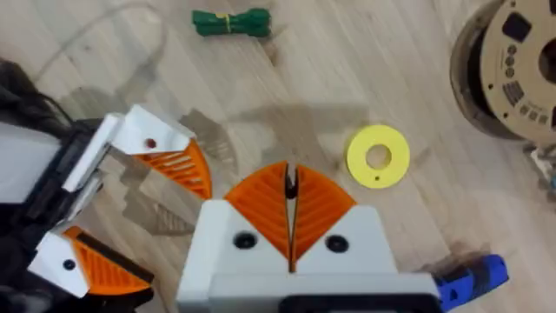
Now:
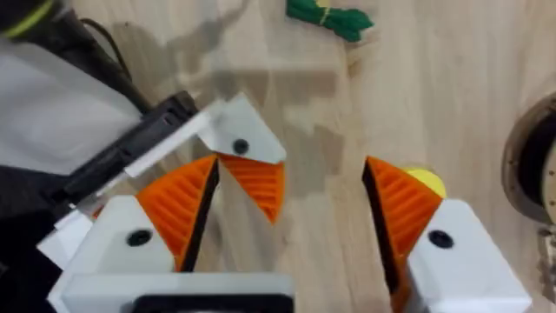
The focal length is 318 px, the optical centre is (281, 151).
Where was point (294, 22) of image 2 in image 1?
[209, 39]
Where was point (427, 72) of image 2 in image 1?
[344, 37]
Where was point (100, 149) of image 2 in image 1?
[33, 176]
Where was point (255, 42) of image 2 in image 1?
[184, 66]
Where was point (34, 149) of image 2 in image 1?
out of view
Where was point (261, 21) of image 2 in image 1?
[182, 47]
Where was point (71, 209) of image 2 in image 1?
[45, 231]
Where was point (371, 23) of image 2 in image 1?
[269, 15]
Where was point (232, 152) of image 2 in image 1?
[144, 151]
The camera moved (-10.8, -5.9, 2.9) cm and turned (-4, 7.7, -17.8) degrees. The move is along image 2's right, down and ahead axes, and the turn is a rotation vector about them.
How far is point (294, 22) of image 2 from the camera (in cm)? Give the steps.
Same point in image 1: (209, 39)
Lens distortion: small
Without the rotation = (209, 39) rotated by (4, -7.7, 17.8) degrees = (205, -15)
Parallax in x = 205 - 294 = -89 px
Pixels from centre = 205 - 281 = -76 px
Depth = (focal length * move right - pixels from centre * move ahead) / parallax = (318 * (-10.8) - (-76) * 2.9) / (-89) = (-3434.4 - (-220.4)) / (-89) = -3214 / (-89) = 36.1 cm
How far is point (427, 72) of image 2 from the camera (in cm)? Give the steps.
Same point in image 1: (344, 37)
Lens distortion: small
Without the rotation = (344, 37) rotated by (4, -7.7, 17.8) degrees = (337, 33)
Parallax in x = 337 - 427 = -90 px
Pixels from centre = 337 - 281 = 56 px
Depth = (focal length * move right - pixels from centre * move ahead) / parallax = (318 * (-10.8) - 56 * 2.9) / (-90) = (-3434.4 - 162.4) / (-90) = -3596.8 / (-90) = 40.0 cm
